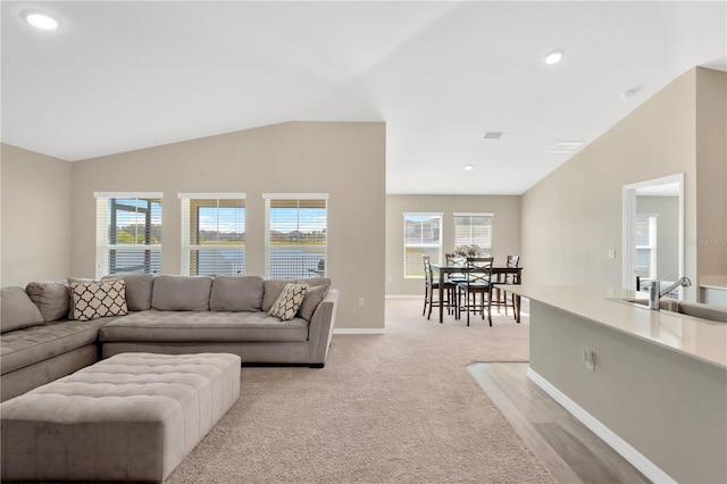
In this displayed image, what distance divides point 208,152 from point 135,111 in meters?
1.10

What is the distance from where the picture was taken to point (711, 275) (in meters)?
3.74

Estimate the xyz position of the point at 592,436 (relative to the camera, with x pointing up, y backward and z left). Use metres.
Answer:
(-1.21, -2.26, -1.42)

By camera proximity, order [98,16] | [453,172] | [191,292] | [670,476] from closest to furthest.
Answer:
[670,476]
[98,16]
[191,292]
[453,172]

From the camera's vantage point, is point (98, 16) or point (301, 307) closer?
point (98, 16)

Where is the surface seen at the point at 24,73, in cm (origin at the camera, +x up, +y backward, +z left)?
(141, -302, 283)

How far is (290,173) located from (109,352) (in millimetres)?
2869

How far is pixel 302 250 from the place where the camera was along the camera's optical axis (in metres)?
5.01

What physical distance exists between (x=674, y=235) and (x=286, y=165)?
801 cm

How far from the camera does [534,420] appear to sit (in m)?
2.47

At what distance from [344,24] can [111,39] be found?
5.90 ft

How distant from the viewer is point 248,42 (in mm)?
3047

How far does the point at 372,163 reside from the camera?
4898mm

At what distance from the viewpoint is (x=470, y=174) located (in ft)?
22.3

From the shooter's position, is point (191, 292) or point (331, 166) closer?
point (191, 292)

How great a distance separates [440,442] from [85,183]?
5.56 meters

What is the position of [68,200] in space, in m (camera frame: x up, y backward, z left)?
(0.57, -5.00, 4.06)

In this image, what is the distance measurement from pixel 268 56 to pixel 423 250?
18.4ft

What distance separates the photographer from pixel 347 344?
432 centimetres

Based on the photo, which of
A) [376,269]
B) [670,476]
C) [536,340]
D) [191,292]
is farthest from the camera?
[376,269]

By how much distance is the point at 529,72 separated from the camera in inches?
148

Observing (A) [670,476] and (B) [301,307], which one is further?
(B) [301,307]

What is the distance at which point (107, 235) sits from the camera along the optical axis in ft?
16.7
